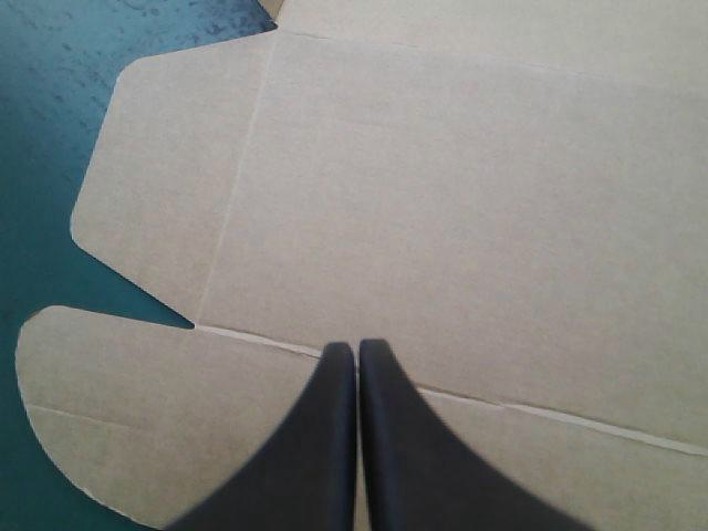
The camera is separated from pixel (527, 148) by 31.1cm.
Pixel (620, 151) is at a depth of 30.6cm.
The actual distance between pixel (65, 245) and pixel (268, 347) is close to 14.0cm.
